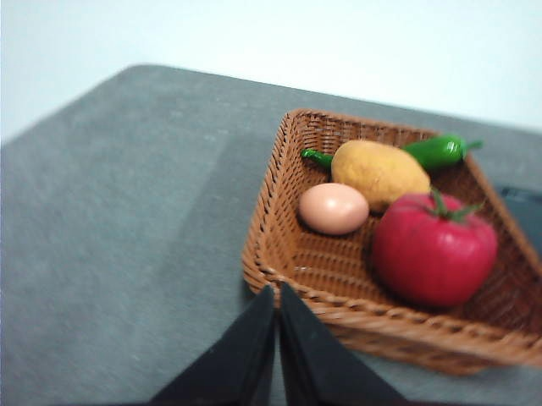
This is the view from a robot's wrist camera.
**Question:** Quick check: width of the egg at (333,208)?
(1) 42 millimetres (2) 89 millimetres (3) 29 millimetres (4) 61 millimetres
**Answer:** 4

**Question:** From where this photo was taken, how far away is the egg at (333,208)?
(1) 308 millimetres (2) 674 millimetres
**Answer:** 1

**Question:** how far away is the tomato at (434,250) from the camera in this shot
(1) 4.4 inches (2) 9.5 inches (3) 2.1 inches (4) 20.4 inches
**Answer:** 2

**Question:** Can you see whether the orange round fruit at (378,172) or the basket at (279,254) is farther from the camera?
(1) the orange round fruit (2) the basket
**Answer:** 1

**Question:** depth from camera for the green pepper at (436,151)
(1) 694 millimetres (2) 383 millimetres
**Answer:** 2

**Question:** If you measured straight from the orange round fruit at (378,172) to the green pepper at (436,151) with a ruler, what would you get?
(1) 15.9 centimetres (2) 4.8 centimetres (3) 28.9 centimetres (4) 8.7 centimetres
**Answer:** 4

